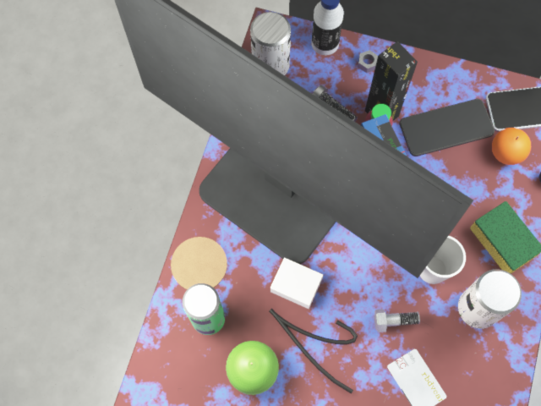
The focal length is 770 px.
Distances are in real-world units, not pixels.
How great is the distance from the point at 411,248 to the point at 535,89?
458mm

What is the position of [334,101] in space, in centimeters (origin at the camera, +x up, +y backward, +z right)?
(17.3, -132.6, 10.9)

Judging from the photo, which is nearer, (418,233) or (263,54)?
(418,233)

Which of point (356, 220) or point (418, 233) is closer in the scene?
point (418, 233)

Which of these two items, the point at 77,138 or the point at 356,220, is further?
the point at 77,138

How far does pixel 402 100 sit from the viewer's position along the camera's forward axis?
4.179 feet

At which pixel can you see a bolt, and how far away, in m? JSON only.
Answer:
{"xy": [327, 97], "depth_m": 1.327}

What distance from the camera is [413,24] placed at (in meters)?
1.81

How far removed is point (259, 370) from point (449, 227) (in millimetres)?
370

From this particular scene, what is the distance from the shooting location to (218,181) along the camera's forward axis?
1.29m

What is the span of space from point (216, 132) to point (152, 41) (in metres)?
0.20

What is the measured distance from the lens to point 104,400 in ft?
6.68

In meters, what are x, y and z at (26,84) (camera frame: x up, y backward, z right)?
(0.363, -2.352, -0.745)

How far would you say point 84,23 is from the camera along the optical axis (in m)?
2.42

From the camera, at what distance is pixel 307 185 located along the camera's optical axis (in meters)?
1.15

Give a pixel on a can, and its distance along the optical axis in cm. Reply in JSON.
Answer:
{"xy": [204, 309], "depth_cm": 109.4}

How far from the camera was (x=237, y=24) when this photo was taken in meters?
2.42

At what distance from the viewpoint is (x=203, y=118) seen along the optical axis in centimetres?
120.7

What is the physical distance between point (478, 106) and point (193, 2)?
1.34m
